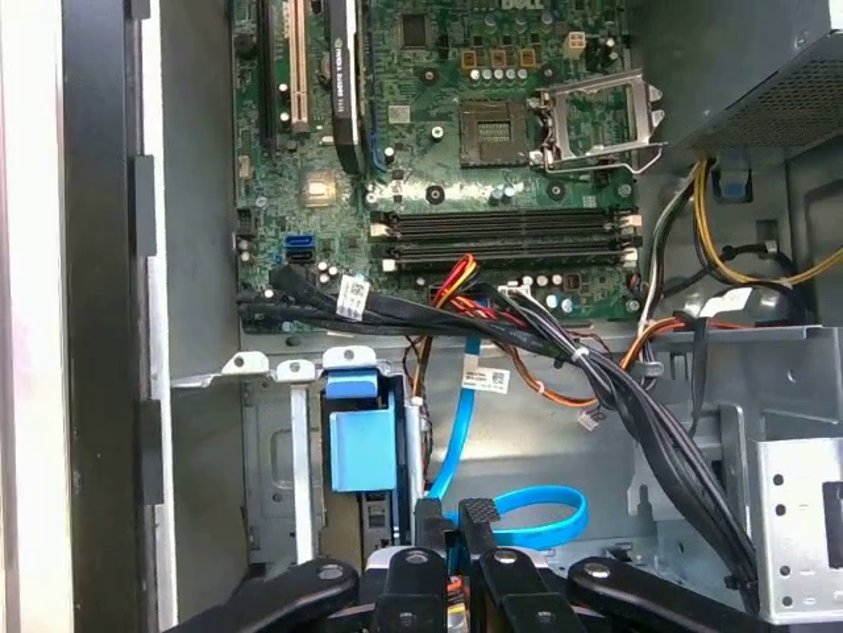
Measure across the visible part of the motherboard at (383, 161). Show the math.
True size ~ 23.3 cm
Edge pixels: (236, 161), (625, 161)
Size in pixels = 625 - 236 = 389 px
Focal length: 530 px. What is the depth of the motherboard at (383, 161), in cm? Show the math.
Depth = focal length * true size / size in pixels = 530 * 23.3 / 389 = 31.7 cm
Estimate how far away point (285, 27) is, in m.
0.317
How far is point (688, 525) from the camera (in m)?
0.289
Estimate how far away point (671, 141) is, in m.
0.293
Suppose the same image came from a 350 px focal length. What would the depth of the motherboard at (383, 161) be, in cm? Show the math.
Depth = focal length * true size / size in pixels = 350 * 23.3 / 389 = 21.0 cm
